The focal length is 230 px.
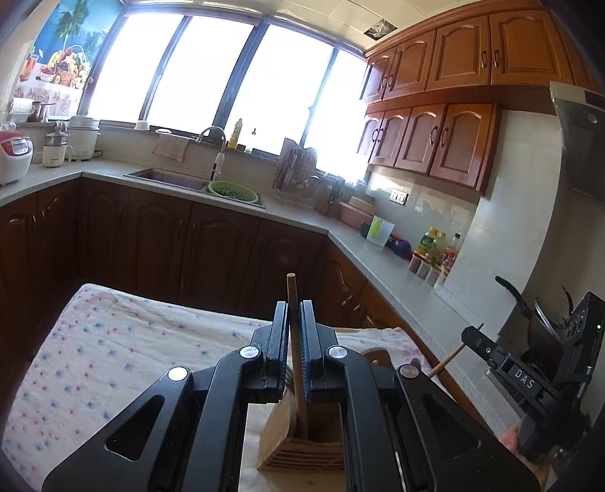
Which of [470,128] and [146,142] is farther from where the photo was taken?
[146,142]

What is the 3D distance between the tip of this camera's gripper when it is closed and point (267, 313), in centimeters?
131.7

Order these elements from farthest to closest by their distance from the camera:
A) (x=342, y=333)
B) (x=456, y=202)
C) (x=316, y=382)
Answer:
(x=456, y=202), (x=342, y=333), (x=316, y=382)

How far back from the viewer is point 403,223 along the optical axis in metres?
1.425

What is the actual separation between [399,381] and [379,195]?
1.897 meters

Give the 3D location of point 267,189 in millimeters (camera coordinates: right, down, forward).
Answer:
(-166, -413, 1606)

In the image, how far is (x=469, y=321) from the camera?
64.2 centimetres

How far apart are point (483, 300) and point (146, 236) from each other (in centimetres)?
152.9

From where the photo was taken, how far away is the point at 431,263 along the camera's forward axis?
0.923 m

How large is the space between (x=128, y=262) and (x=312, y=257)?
104.8 centimetres

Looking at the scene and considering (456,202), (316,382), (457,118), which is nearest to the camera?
(316,382)

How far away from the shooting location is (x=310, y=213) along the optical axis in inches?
59.21

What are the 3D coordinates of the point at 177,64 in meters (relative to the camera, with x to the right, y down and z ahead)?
(-0.901, -1.460, 1.260)

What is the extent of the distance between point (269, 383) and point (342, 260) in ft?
3.272

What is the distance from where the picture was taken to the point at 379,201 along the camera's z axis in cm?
174.4

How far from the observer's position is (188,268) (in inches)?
46.10

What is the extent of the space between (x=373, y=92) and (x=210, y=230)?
143.5 centimetres

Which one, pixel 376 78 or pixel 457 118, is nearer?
pixel 457 118

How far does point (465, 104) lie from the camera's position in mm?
693

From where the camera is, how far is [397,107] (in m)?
1.184

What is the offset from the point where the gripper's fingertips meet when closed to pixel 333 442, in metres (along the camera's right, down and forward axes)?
(0.038, 0.137, 0.020)

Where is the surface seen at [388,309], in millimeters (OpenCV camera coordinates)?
(313, 194, 687)

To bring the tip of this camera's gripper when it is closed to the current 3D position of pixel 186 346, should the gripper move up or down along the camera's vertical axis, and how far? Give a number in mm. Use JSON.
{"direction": "down", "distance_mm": 124}

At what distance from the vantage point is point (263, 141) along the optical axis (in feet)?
5.427

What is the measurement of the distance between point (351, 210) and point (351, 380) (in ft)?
5.180

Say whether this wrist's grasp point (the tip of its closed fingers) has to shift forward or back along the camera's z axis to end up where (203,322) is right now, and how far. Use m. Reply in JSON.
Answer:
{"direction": "forward", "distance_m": 0.259}
